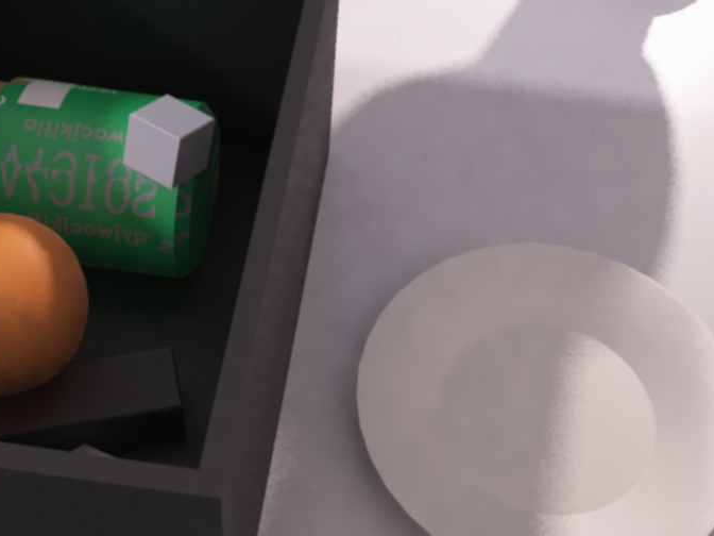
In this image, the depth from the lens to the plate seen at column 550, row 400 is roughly 62cm.
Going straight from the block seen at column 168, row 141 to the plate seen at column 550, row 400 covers 23cm.
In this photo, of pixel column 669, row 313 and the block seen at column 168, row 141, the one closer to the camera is the block seen at column 168, row 141.
